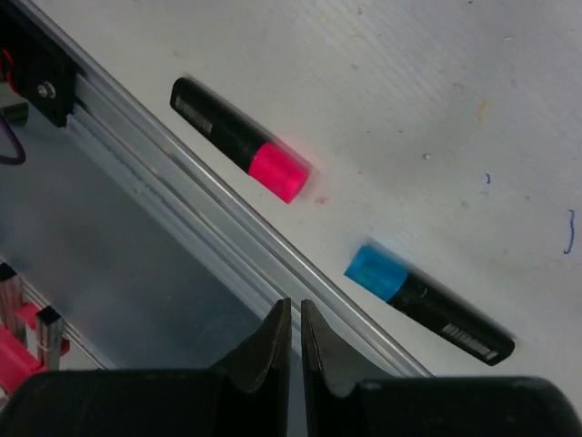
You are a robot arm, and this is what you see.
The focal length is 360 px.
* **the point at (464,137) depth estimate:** 6.7 in
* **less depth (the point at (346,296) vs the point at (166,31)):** The point at (166,31)
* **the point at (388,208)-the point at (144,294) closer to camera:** The point at (388,208)
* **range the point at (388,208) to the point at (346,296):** 3.2 in
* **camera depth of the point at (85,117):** 12.1 in
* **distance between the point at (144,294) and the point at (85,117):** 8.2 in
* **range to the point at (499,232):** 7.3 in
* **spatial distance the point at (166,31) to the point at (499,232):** 9.0 in
